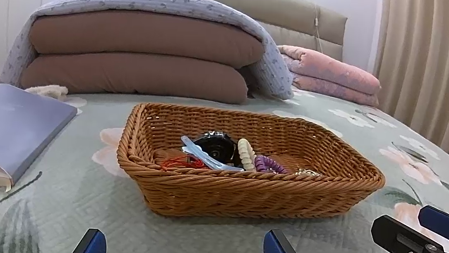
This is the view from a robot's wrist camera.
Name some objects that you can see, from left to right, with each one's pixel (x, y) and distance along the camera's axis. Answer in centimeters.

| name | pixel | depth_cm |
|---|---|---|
| brown folded quilt | [128, 73] | 59.5 |
| brown folded quilt | [137, 31] | 56.4 |
| light blue plastic strip | [190, 147] | 25.9 |
| purple coiled hair tie | [262, 164] | 26.4 |
| pink folded blanket | [301, 61] | 116.5 |
| pink folded blanket | [316, 85] | 118.6 |
| brown wicker basket | [347, 178] | 21.7 |

